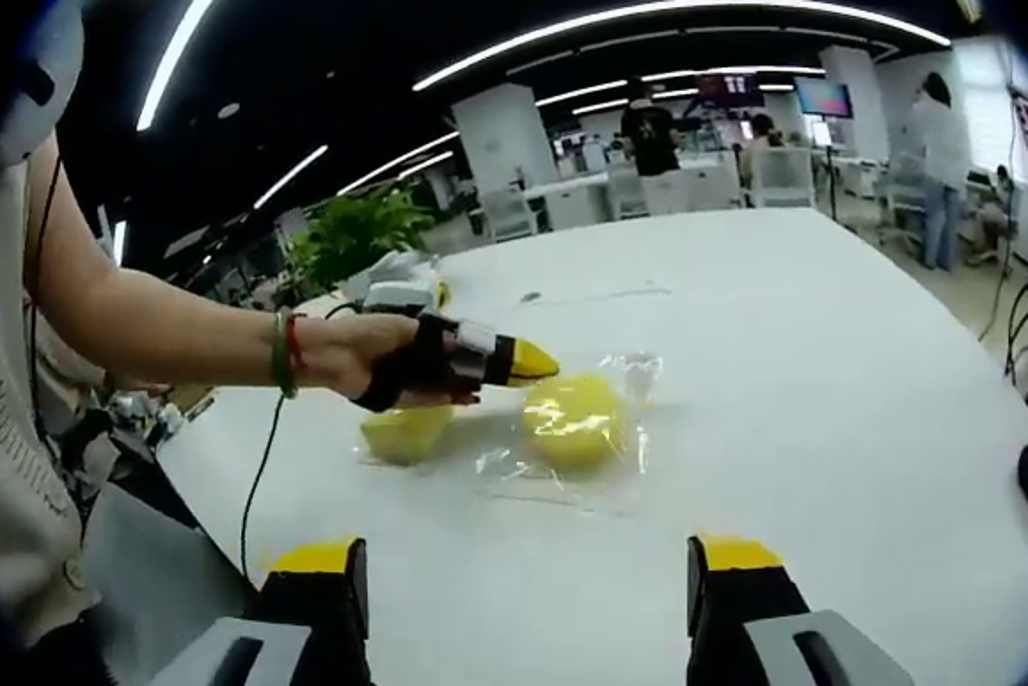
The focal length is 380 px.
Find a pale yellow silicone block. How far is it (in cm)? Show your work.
Location: (572, 414)
Opposite edges: (528, 428), (622, 417)
Apparent span = sqrt((622 - 528)^2 + (428 - 417)^2) = 95 px
Actual span ≈ 7.6 cm
Distance from the camera = focal length * actual span / apparent span = 380 * 7.6 / 95 = 30.4 cm
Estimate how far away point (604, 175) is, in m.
2.997
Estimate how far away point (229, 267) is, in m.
4.161
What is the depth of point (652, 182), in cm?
244.1
